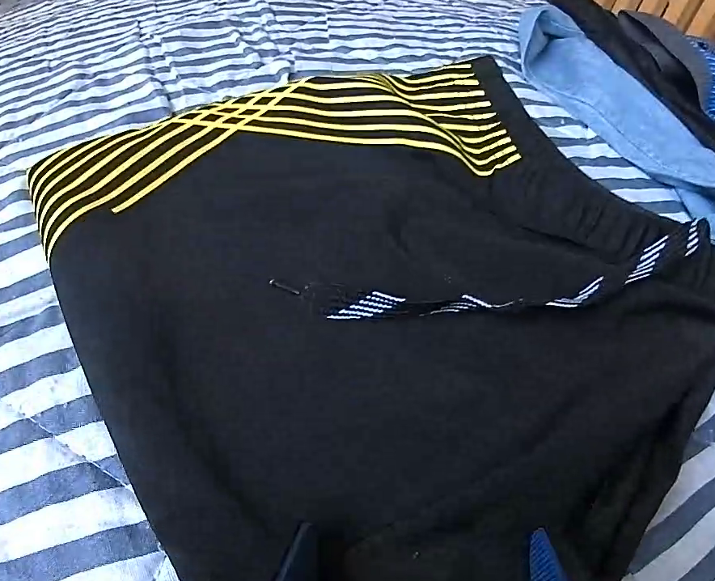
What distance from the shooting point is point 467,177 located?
217mm

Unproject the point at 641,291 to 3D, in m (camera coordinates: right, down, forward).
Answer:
(0.112, -0.004, 0.177)

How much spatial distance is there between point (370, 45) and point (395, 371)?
295 millimetres

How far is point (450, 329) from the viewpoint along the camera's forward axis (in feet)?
0.521

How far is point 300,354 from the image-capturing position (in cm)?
14.6

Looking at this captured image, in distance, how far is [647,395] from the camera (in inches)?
5.73

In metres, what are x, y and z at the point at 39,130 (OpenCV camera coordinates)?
(-0.184, -0.102, 0.237)

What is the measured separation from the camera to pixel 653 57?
33.7cm

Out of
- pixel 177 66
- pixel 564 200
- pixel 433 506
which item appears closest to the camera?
pixel 433 506

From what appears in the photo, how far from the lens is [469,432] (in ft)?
0.436

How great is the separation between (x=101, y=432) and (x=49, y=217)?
0.090m

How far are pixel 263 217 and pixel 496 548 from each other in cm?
13.3

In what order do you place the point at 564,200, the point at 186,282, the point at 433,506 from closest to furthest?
the point at 433,506
the point at 186,282
the point at 564,200

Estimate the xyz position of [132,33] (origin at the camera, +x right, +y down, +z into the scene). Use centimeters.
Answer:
(-18.6, -21.9, 34.1)

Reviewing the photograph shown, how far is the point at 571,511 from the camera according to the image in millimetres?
120

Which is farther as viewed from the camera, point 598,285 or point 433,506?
point 598,285

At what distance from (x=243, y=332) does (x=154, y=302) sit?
31 millimetres

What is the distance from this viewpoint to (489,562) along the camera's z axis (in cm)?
10.7

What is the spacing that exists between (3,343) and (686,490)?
249 mm

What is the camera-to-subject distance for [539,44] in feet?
1.264

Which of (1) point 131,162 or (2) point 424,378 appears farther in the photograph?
(1) point 131,162

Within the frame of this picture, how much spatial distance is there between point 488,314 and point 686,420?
8.2 centimetres
